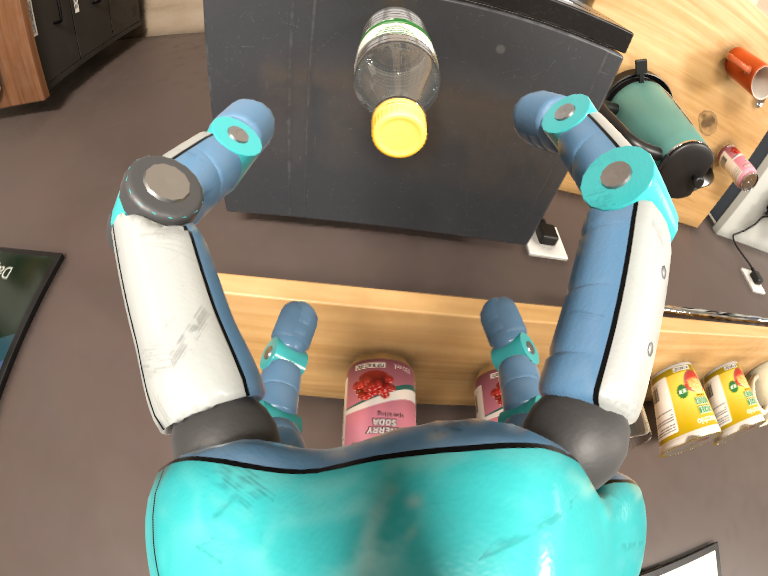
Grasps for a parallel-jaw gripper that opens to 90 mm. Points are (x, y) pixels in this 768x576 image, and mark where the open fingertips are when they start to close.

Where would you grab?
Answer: [[355, 113], [440, 110]]

